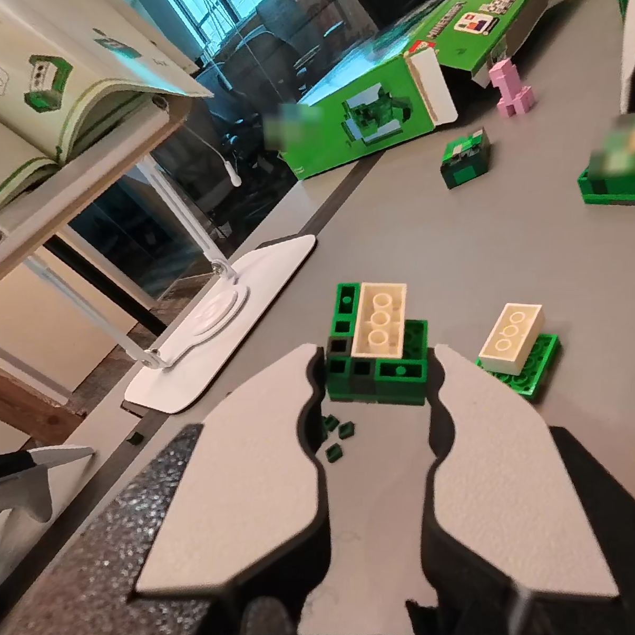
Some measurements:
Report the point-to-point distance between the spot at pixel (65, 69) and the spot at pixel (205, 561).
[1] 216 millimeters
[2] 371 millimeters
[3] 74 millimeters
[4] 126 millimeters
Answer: 2
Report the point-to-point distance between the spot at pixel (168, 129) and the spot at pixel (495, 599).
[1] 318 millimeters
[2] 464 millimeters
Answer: 2
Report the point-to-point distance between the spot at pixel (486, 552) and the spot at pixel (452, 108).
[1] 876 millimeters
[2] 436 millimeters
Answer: 2
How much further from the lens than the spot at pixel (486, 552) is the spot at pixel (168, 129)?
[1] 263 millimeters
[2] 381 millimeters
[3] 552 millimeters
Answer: 2
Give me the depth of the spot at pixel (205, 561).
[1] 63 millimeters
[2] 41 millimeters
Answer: 1
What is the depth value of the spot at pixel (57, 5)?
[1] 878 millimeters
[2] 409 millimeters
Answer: 2
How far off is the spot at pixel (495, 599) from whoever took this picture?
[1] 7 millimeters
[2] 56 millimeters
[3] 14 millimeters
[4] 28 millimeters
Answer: 2
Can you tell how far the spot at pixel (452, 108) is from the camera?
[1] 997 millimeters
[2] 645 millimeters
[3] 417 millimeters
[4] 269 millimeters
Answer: 3
